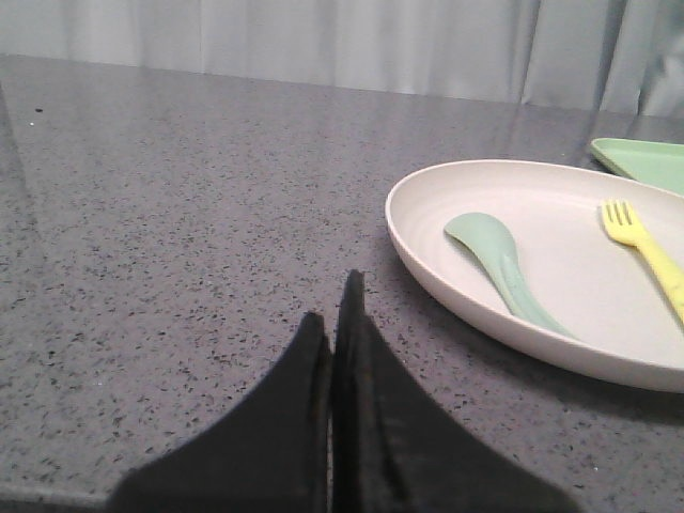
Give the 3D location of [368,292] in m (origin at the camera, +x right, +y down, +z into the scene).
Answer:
(0.013, 0.031, 0.272)

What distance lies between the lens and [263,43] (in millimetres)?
708

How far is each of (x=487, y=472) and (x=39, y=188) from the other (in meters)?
0.367

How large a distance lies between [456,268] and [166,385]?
0.170m

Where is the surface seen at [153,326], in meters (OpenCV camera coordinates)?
(-0.084, 0.042, 0.234)

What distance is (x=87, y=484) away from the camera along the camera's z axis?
0.163m

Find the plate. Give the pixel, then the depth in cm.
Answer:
[428,251], 31.2 cm

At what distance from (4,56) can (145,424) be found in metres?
0.727

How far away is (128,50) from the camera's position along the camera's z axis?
71.4cm

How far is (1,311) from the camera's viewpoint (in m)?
0.234

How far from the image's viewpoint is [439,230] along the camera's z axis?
336mm

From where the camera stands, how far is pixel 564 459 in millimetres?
188

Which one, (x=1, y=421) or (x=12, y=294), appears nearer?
(x=1, y=421)

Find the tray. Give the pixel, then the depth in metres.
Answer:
(647, 160), 0.520 metres

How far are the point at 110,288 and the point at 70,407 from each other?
0.255 feet

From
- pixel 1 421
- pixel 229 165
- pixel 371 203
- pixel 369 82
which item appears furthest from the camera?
pixel 369 82

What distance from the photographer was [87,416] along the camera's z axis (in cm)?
18.7

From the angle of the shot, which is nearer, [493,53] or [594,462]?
[594,462]

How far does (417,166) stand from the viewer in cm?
46.1
